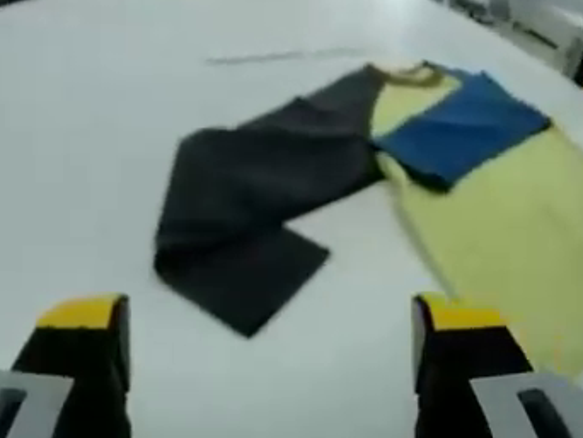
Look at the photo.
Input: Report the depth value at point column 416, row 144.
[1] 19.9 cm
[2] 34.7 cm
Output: 2
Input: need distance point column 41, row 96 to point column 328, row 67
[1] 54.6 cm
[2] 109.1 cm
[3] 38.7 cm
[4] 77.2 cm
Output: 3
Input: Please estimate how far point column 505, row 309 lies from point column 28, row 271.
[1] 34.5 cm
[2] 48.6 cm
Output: 1
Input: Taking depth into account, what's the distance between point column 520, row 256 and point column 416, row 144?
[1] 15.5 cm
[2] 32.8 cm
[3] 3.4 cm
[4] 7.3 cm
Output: 1
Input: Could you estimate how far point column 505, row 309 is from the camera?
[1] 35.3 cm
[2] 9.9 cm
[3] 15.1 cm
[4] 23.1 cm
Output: 4
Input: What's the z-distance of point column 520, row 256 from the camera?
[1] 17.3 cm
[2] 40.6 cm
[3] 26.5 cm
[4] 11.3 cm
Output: 3
